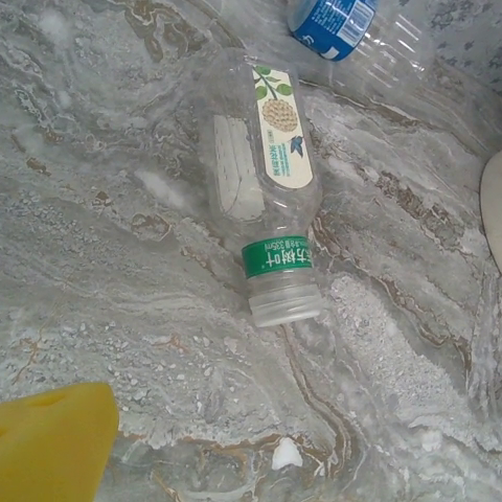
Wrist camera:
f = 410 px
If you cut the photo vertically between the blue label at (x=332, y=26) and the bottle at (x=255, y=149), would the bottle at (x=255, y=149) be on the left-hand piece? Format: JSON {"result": "yes"}
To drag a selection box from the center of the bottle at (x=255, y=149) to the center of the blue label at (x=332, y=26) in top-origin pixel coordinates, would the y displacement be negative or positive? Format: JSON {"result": "negative"}
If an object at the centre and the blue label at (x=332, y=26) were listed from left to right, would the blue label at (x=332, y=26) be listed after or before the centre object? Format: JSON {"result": "after"}
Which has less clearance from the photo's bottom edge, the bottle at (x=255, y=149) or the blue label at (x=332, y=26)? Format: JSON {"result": "the bottle"}
